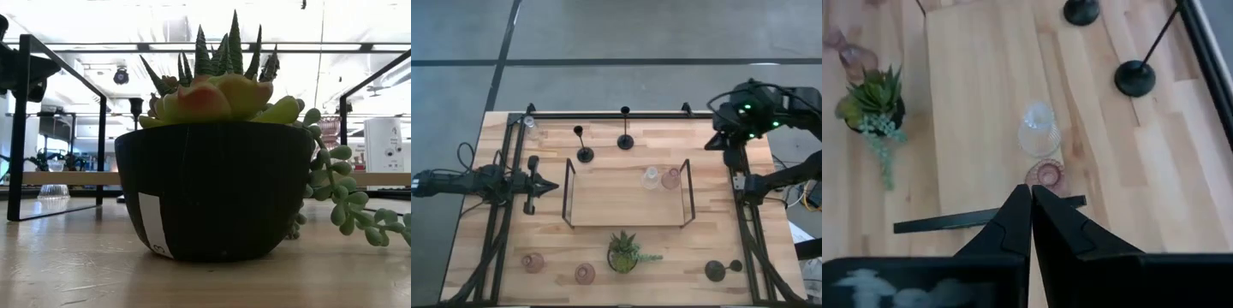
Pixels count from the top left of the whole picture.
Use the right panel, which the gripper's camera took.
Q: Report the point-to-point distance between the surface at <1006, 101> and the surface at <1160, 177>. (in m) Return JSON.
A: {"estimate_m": 0.277}
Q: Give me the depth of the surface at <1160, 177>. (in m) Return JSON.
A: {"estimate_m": 0.460}
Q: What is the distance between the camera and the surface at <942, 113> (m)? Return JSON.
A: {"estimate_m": 0.461}
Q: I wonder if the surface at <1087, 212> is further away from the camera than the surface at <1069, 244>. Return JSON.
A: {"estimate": true}
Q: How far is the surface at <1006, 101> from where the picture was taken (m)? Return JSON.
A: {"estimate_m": 0.462}
